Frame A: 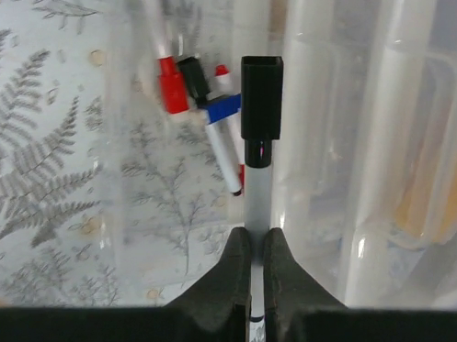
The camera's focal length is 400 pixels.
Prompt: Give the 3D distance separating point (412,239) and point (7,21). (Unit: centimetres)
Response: 23.2

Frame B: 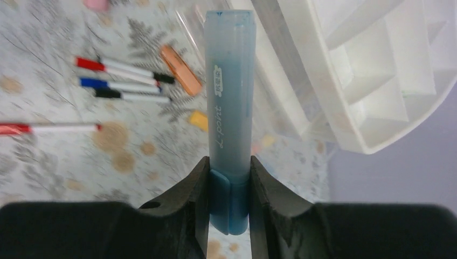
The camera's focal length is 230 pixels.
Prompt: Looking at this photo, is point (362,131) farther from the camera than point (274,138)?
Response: No

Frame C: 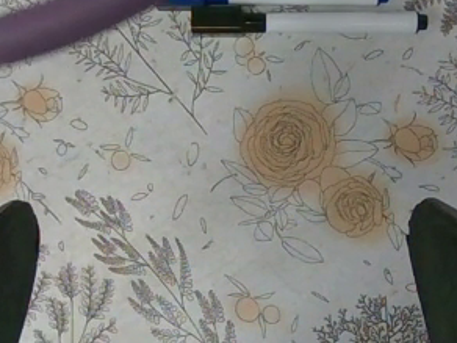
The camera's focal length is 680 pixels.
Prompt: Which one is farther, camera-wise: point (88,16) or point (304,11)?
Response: point (304,11)

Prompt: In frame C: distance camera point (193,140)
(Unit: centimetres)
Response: 31.1

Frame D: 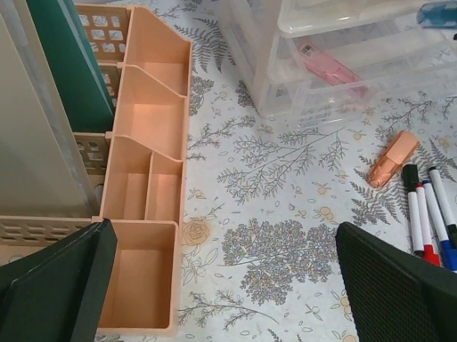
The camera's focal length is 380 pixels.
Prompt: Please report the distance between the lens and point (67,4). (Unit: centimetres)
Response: 25.2

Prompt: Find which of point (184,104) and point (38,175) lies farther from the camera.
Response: point (184,104)

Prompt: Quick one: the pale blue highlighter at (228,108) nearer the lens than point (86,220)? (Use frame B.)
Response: No

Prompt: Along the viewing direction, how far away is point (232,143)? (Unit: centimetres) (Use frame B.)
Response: 10.8

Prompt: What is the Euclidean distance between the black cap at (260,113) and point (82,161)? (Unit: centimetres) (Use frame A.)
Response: 17.2

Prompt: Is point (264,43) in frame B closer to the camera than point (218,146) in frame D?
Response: Yes

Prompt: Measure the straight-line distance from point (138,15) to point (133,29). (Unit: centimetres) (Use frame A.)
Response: 0.9

